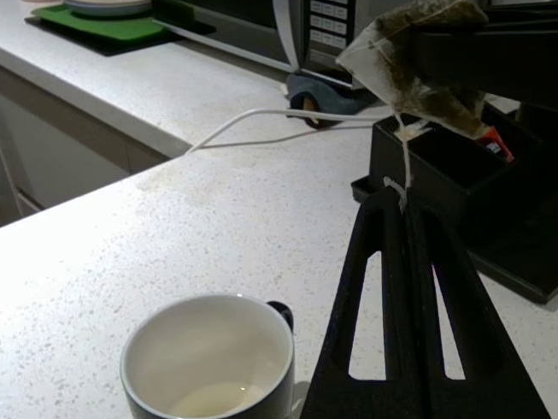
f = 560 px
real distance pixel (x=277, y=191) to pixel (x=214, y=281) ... 16 centimeters.
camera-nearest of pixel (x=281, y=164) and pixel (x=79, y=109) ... Pixel (x=281, y=164).
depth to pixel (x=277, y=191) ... 62 centimeters.
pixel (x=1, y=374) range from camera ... 42 centimeters.
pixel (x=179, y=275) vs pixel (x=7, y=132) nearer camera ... Pixel (x=179, y=275).
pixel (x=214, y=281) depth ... 49 centimeters.
